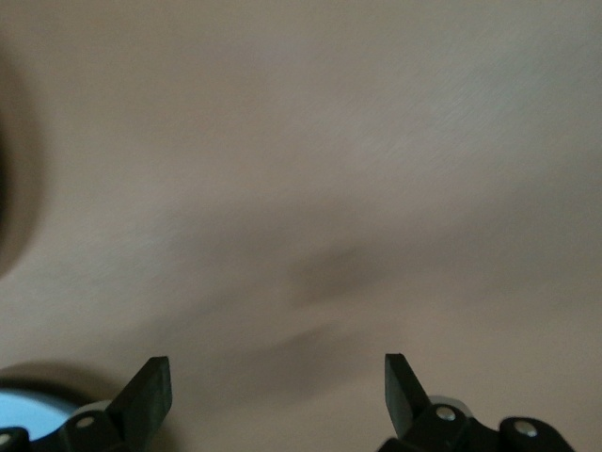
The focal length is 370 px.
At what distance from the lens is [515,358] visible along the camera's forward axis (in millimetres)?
219

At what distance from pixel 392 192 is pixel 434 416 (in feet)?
0.44

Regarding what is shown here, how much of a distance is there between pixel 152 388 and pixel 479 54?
0.745ft

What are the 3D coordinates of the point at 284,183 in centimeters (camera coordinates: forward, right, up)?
(21.7, -1.1, 2.6)

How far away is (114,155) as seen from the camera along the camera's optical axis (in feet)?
0.73

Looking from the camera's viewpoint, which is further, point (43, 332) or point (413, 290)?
point (43, 332)

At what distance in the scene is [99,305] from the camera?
23.7 cm

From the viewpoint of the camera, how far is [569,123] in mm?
201

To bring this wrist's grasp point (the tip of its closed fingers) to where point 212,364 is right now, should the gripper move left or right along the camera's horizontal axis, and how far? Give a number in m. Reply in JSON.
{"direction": "left", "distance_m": 0.048}

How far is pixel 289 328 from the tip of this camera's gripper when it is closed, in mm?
65

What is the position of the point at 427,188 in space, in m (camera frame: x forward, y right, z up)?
(0.211, 0.072, 0.022)

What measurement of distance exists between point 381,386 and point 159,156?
19.9 cm

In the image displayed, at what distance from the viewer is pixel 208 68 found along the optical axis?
213 mm

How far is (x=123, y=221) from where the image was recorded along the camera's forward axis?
0.23 meters

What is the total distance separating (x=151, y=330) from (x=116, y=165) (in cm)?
10.8

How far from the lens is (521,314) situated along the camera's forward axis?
8.50 inches

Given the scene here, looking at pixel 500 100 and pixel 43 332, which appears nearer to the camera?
pixel 500 100

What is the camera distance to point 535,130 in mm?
202

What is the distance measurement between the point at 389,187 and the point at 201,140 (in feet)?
0.38

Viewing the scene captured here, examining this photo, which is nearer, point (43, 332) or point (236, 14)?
point (236, 14)

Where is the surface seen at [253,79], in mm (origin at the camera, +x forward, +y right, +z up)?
(211, -29, 86)

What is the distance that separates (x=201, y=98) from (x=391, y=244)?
142 millimetres

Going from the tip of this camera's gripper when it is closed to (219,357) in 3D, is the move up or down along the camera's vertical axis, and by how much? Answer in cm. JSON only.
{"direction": "down", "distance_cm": 2.4}

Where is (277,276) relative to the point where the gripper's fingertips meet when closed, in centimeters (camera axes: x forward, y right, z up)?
(6.1, -0.5, 3.0)

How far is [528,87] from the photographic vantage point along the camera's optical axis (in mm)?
200
